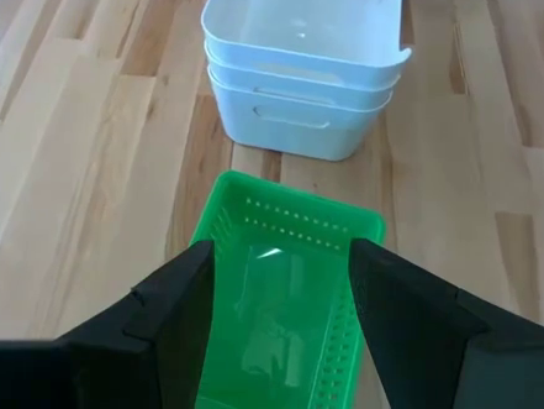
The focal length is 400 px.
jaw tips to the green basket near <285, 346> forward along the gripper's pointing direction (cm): 13
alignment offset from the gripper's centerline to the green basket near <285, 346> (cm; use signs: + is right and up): 1, -14
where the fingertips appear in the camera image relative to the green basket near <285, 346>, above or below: above
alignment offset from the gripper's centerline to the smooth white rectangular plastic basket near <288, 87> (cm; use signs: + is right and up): 1, 3
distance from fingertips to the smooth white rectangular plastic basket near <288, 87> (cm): 19
